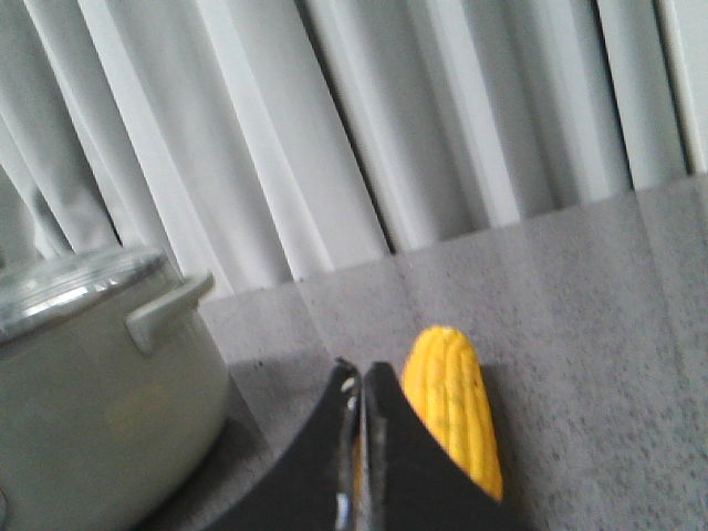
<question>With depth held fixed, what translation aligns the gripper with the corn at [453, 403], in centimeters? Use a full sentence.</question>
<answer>The horizontal and vertical correction to target the corn at [453, 403] is 4.7 cm right and 8.8 cm down.</answer>
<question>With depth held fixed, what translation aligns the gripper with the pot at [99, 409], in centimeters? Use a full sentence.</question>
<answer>The horizontal and vertical correction to target the pot at [99, 409] is 14.5 cm left and 12.0 cm down.</answer>
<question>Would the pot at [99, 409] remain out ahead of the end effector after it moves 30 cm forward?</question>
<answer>No.</answer>
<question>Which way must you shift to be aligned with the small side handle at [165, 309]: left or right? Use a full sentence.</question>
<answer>With respect to the fingers, the small side handle at [165, 309] is located on the left.</answer>
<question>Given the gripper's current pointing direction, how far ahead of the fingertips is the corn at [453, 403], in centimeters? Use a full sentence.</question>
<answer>To be level with the corn at [453, 403], the gripper must still advance 12.1 cm.</answer>
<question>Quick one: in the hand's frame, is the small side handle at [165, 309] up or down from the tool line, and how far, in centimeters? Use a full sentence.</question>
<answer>The gripper's vertical error to the small side handle at [165, 309], expressed in its own frame, is 7.6 cm down.</answer>
